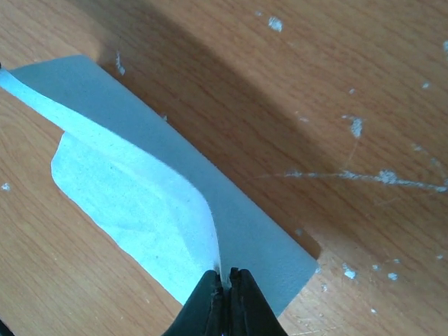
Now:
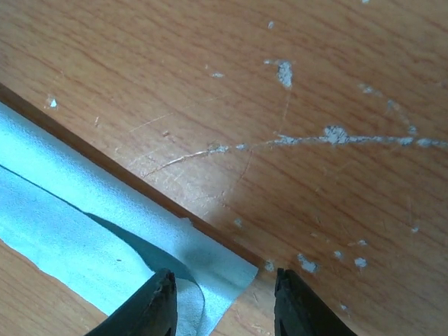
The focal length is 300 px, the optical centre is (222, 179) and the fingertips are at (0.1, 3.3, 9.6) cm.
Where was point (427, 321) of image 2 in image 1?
[440, 331]
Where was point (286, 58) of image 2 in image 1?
[359, 116]
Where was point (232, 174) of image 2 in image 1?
[300, 194]
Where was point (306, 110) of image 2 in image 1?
[368, 155]
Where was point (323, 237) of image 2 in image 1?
[365, 252]
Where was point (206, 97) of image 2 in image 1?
[292, 134]
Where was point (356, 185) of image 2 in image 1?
[398, 216]
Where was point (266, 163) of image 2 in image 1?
[329, 189]
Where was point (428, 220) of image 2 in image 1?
out of view
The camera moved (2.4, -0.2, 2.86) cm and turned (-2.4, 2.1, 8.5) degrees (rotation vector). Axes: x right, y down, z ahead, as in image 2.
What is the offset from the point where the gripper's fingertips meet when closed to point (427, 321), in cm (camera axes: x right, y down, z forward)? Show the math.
Same point in image 1: (440, 331)
Lens distortion: small
Without the rotation = (440, 331) rotated by (2.4, -2.1, -8.5) degrees = (438, 281)
Disparity in y = 281 − 321 = -40 px
Pixels from centre = 281 − 179 = 102 px
Depth = (focal length × move down − pixels from centre × move ahead) / disparity = (300 × (-0.2) − 102 × 2.86) / (-40) = (-60 − 291.72) / (-40) = -351.72 / (-40) = 8.8 cm
Right of the camera = (x − centre x) × depth / focal length = (427 − 222) × 8.8 / 300 = 6.0 cm
Down from the camera = (y − centre y) × depth / focal length = (321 − 179) × 8.8 / 300 = 4.2 cm
From the fingertips = (right, down, depth) − fingertips = (6.0, 4.2, 8.8) − (0.1, 3.3, 9.6) = (5.9, 0.9, -0.8) cm
Is that point where the fingertips would close? no
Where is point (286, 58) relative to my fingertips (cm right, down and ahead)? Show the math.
Same point in image 1: (359, 116)
Lens distortion: small
Without the rotation = (359, 116) rotated by (2.4, -2.1, -8.5) degrees = (336, 85)
Disparity in x = 336 − 286 = 50 px
Pixels from centre = 336 − 222 = 114 px
Depth = (focal length × move right − pixels from centre × move ahead) / disparity = (300 × 2.4 − 114 × 2.86) / 50 = (720 − 326.04) / 50 = 393.96 / 50 = 7.9 cm
Right of the camera = (x − centre x) × depth / focal length = (286 − 222) × 7.9 / 300 = 1.7 cm
Down from the camera = (y − centre y) × depth / focal length = (58 − 179) × 7.9 / 300 = -3.2 cm
From the fingertips = (right, down, depth) − fingertips = (1.7, -3.2, 7.9) − (0.1, 3.3, 9.6) = (1.6, -6.5, -1.7) cm
Is that point where the fingertips would close? no
